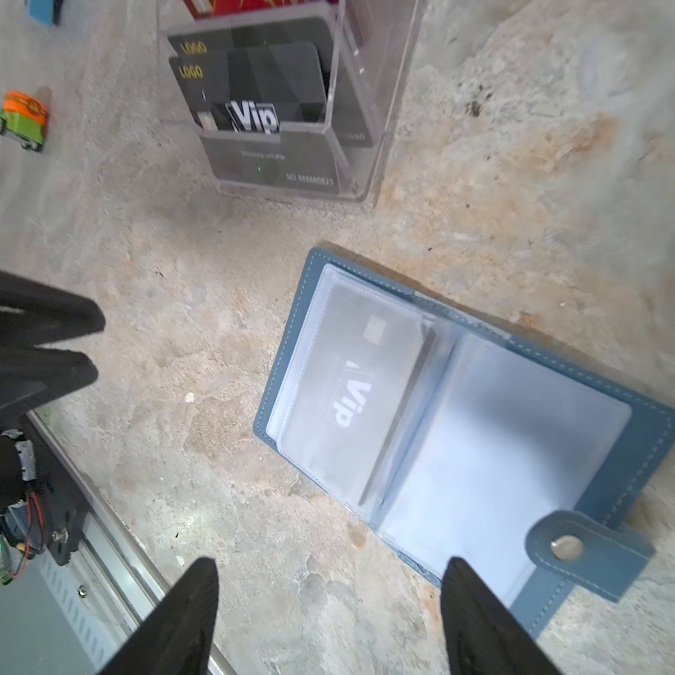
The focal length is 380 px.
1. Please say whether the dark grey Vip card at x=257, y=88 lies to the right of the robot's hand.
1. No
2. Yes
1
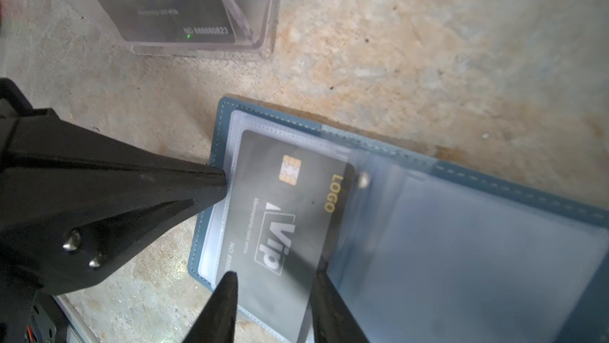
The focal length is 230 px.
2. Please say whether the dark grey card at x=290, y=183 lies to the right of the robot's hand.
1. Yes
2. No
1
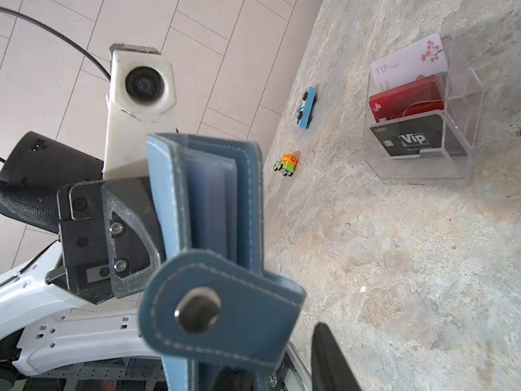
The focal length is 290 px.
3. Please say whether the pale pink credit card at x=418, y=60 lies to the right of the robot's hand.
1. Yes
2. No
1
